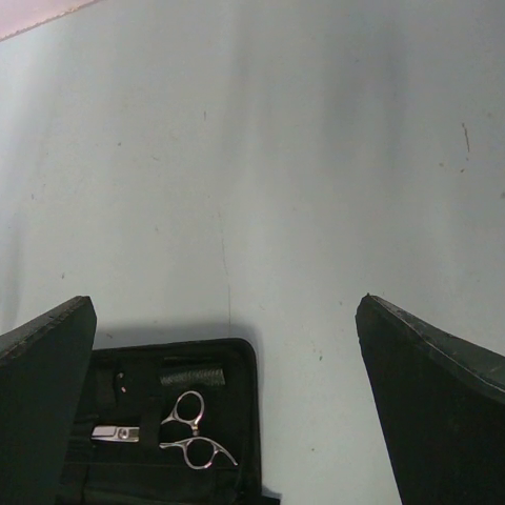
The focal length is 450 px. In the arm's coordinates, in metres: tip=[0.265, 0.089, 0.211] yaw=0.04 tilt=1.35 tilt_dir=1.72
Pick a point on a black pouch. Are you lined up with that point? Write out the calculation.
Black pouch: at (246, 400)
Spot straight below the gripper: (349, 388)
Offset right in the picture ~ -0.073 m
Offset up in the picture ~ -0.005 m
Picture right, in the arm's axes = (cos(yaw), sin(yaw)) = (cos(0.04), sin(0.04)) = (0.999, 0.040)
Picture up, in the arm's axes = (-sin(yaw), cos(yaw)) = (-0.040, 0.999)
Move = offset right * picture right + offset up * picture up = -0.073 * (0.999, 0.040) + (-0.005) * (-0.040, 0.999) = (-0.073, -0.008) m
Goal = tip + move = (0.265, 0.089) + (-0.073, -0.008) = (0.192, 0.081) m
Distance to move = sqrt((-0.073)**2 + (-0.008)**2) = 0.073 m
Lined up (within 0.02 m)? 0.073 >= 0.02, so no
